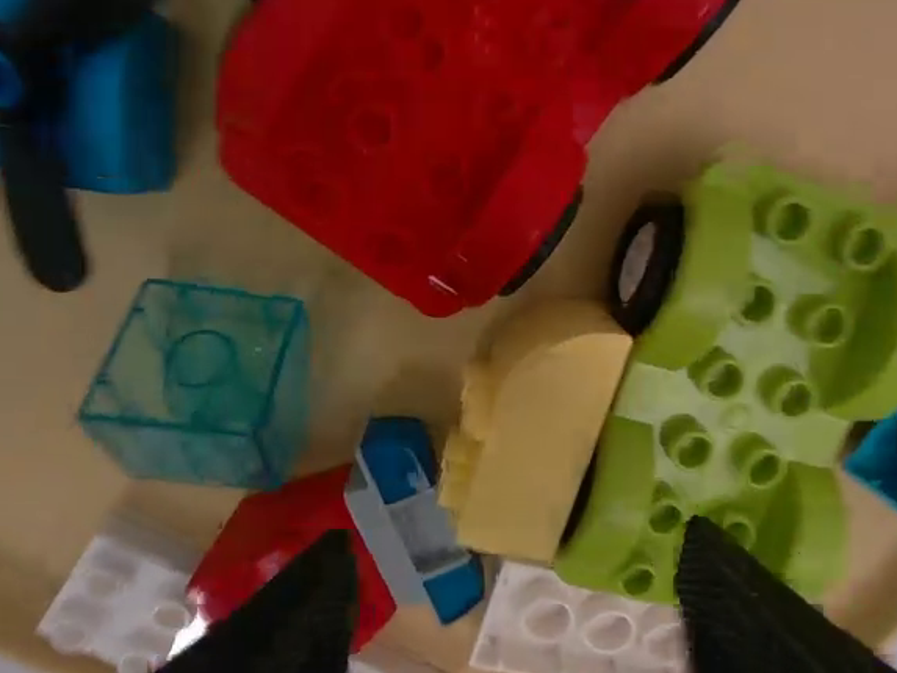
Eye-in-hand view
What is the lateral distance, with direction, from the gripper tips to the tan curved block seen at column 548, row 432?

right by 6 mm

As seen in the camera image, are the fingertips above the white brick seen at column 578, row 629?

yes

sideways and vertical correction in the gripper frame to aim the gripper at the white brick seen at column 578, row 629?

right by 15 mm, down by 54 mm

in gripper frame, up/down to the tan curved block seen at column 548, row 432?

up by 6 mm

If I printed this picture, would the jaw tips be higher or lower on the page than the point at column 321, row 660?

higher

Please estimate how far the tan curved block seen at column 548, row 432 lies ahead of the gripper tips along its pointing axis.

roughly 24 mm

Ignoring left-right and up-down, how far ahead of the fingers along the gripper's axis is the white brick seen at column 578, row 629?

roughly 29 mm

